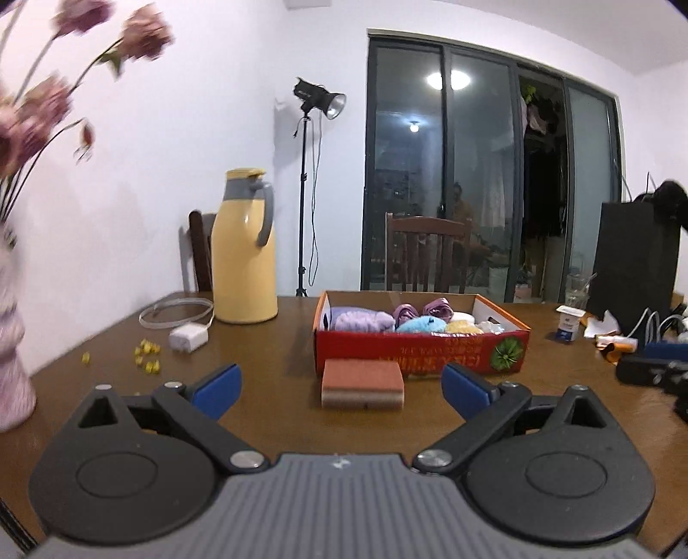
Input: Say the depth of the spot at x=81, y=296. (in meters)
Output: 0.48
Input: What depth would a depth sensor at the camera report for the spot at x=96, y=222 (meters)?
Output: 0.52
Input: Which is farther out, the spot at x=499, y=82 or the spot at x=528, y=97?
Output: spot at x=528, y=97
Input: Camera-to-spot at x=492, y=294 range (meters)?
Output: 2.37
Input: how far away is the spot at x=374, y=119 from the camera in this shot
(in meters)
Output: 2.03
Input: Estimate the distance that separates the spot at x=492, y=294 and the spot at x=499, y=82. (in meters)
Output: 1.73
